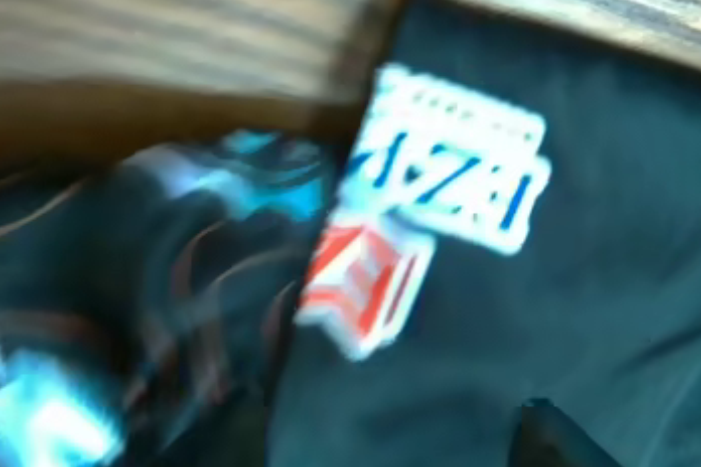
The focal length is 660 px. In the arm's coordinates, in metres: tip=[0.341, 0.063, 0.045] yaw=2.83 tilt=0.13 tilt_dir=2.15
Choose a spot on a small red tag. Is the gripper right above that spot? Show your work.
Small red tag: pixel (363, 280)
Spot straight below the gripper: (370, 255)
Error right in the image: about -0.001 m
Error up in the image: about -0.006 m
Image right, in the arm's axes = (cos(yaw), sin(yaw)) = (cos(2.83), sin(2.83)) = (-0.952, 0.307)
Image up, in the arm's axes = (-sin(yaw), cos(yaw)) = (-0.307, -0.952)
Move = error right * image right + error up * image up = -0.001 * (-0.952, 0.307) + (-0.006) * (-0.307, -0.952) = (0.003, 0.005) m
New position = tip + move = (0.341, 0.063) + (0.003, 0.005) = (0.344, 0.068) m
Distance to move = sqrt(0.003^2 + 0.005^2) = 0.006 m
Lined up (within 0.02 m)? 0.006 < 0.02, so yes
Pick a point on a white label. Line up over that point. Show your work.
White label: pixel (454, 160)
Spot straight below the gripper: (370, 255)
Error right in the image: about 0.017 m
Error up in the image: about 0.019 m
Image right, in the arm's axes = (cos(yaw), sin(yaw)) = (cos(2.83), sin(2.83)) = (-0.952, 0.307)
Image up, in the arm's axes = (-sin(yaw), cos(yaw)) = (-0.307, -0.952)
Move = error right * image right + error up * image up = 0.017 * (-0.952, 0.307) + 0.019 * (-0.307, -0.952) = (-0.022, -0.013) m
New position = tip + move = (0.341, 0.063) + (-0.022, -0.013) = (0.319, 0.050) m
Distance to move = sqrt((-0.022)^2 + (-0.013)^2) = 0.026 m
Lined up before the move (within 0.02 m)? 0.026 >= 0.02, so no
